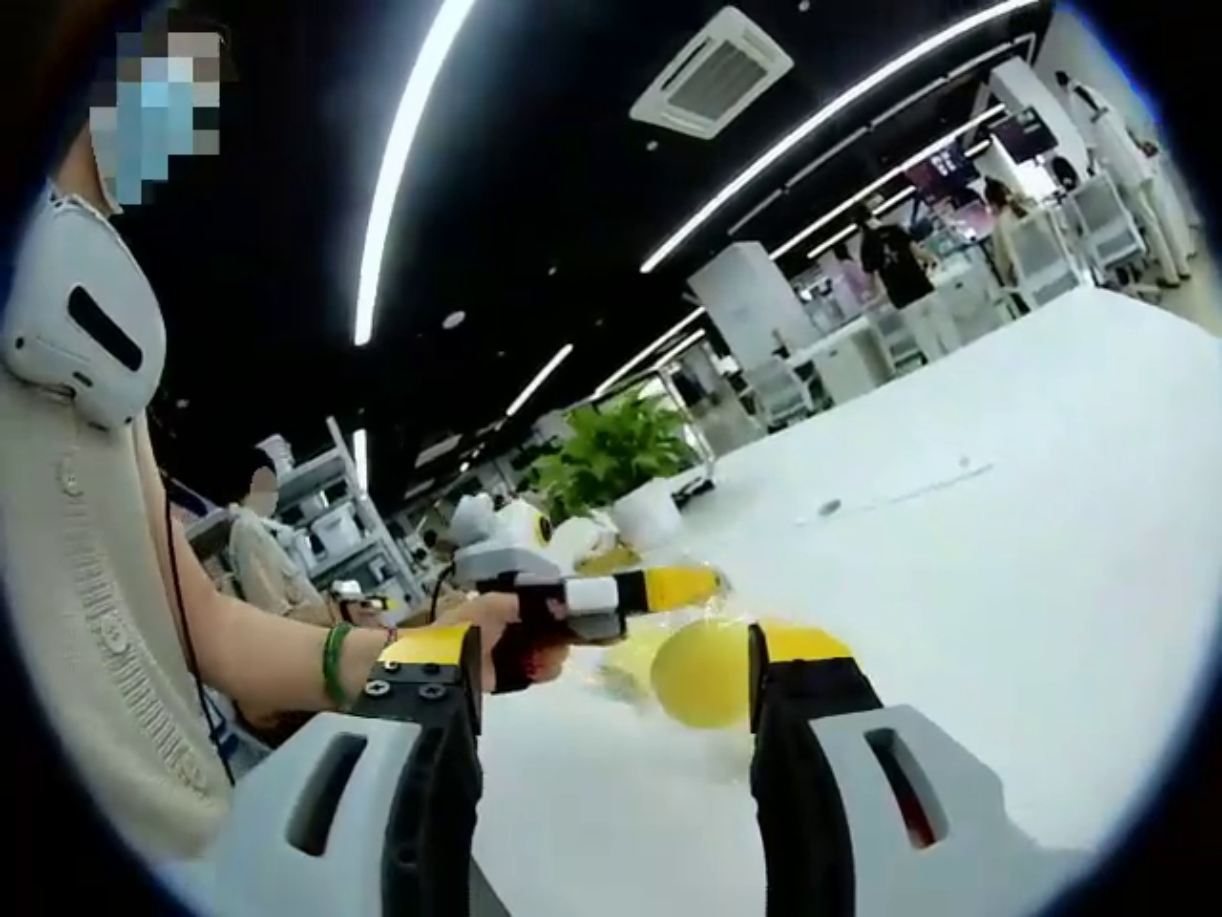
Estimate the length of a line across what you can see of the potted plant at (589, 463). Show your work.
Actual size: about 28.7 cm
Edges: (544, 456), (670, 477)
Size in the image = sqrt((670 - 544)^2 + (477 - 456)^2) = 128 px
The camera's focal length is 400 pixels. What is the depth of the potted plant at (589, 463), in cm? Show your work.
Depth = focal length * actual size / size in the image = 400 * 28.7 / 128 = 89.7 cm
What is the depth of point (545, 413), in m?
5.25
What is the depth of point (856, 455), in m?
0.62
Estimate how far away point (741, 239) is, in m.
5.09
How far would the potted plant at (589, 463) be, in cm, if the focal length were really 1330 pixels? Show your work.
Depth = focal length * actual size / size in the image = 1330 * 28.7 / 128 = 298.2 cm
